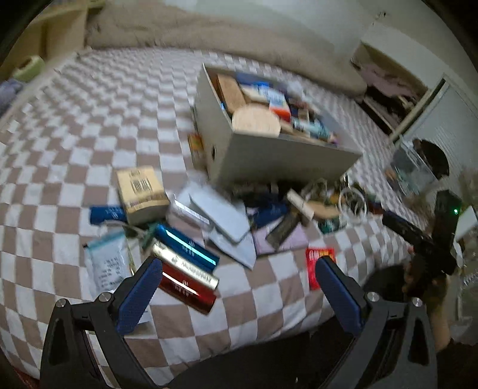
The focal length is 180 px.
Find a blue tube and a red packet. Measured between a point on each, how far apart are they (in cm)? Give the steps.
Blue tube: at (175, 239), depth ~ 19.6 cm
Red packet: at (312, 254), depth ~ 25.9 cm
Gap in the image plane ~ 19.0 cm
Depth gap = 25.9 - 19.6 = 6.3 cm
Total distance = sqrt(gap in the image plane**2 + depth gap**2) = sqrt(19.0**2 + 6.3**2) = 20.0 cm
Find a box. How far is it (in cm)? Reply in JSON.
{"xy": [145, 201], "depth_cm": 18.1}
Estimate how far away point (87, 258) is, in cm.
14.6
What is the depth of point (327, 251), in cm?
27.0
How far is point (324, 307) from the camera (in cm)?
22.8
